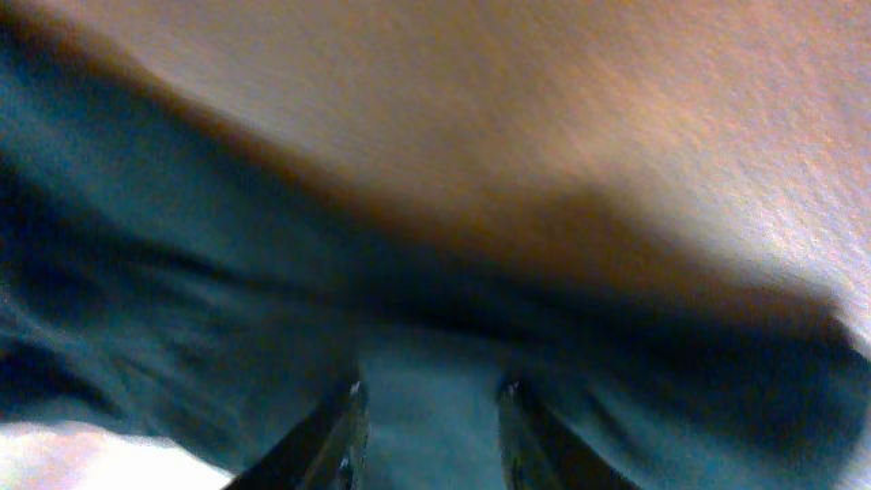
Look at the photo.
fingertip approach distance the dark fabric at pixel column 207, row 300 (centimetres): 6
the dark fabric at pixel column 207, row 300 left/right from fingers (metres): 0.08 to the left
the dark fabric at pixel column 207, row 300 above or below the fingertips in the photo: above
